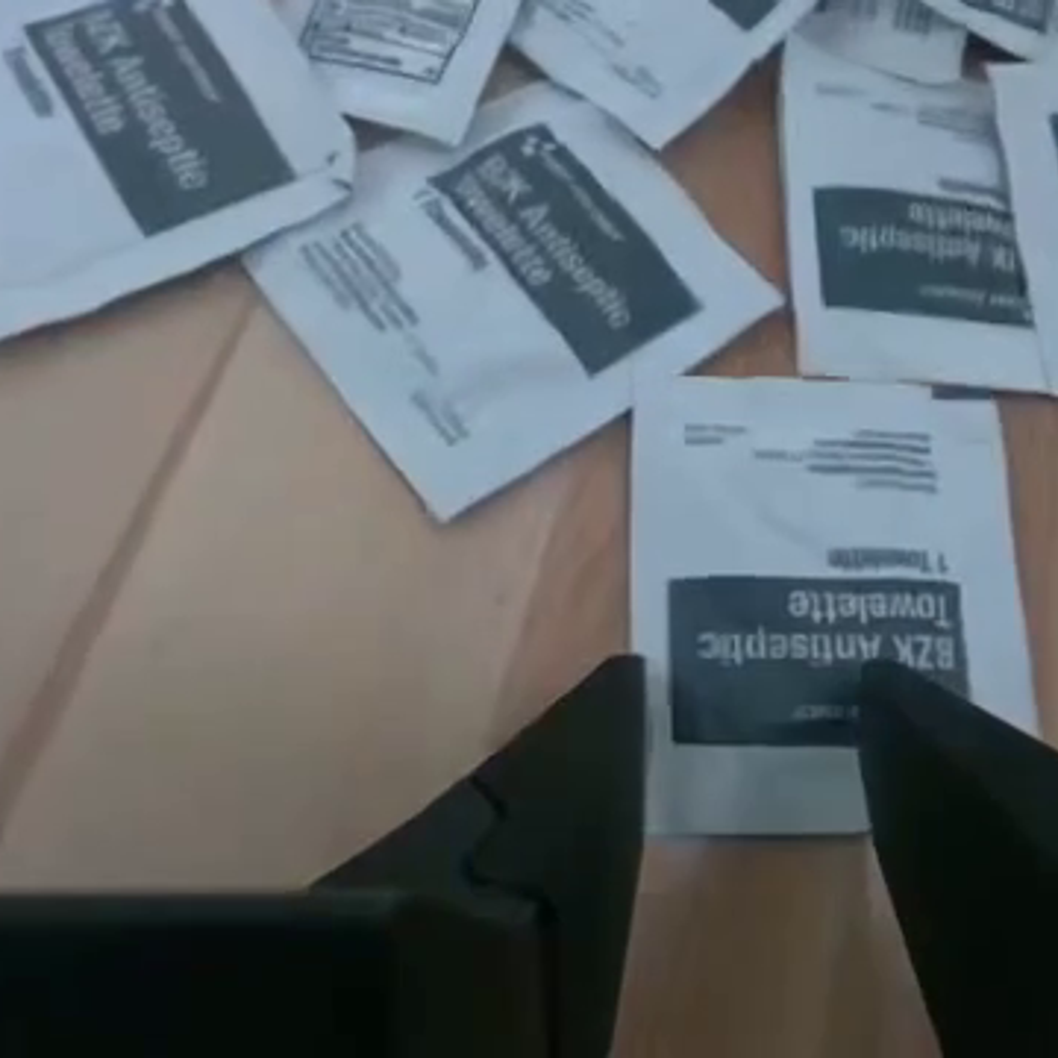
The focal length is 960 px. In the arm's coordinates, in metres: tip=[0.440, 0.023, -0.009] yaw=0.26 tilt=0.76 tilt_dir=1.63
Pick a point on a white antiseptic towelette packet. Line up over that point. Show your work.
White antiseptic towelette packet: at (821, 559)
Spot straight below the gripper: (745, 700)
Error right in the picture ≈ 0.010 m
Error up in the picture ≈ 0.018 m
Picture right, in the arm's axes = (cos(yaw), sin(yaw)) = (cos(0.26), sin(0.26)) = (0.966, 0.257)
Picture up, in the arm's axes = (-sin(yaw), cos(yaw)) = (-0.257, 0.966)
Move = error right × picture right + error up × picture up = 0.010 × (0.966, 0.257) + 0.018 × (-0.257, 0.966) = (0.005, 0.020) m
New position = tip + move = (0.440, 0.023) + (0.005, 0.020) = (0.445, 0.043) m
Length of the move = √(0.005² + 0.020²) = 0.021 m
Lined up before the move (within 0.02 m)? 0.021 ≥ 0.02, so no
